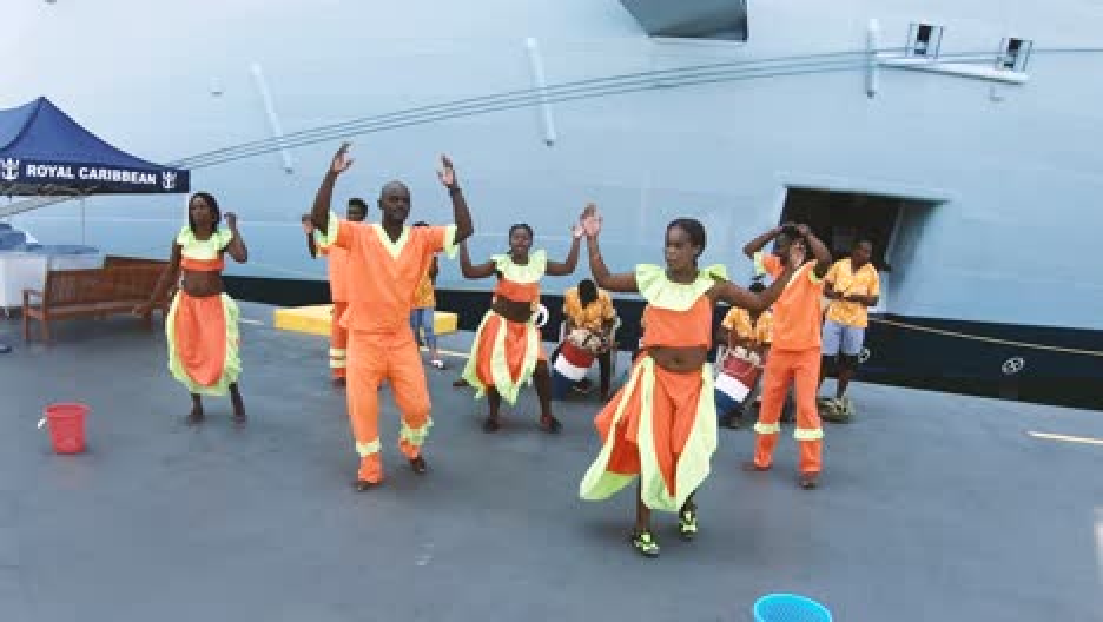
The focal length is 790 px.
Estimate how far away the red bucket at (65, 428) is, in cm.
452.3
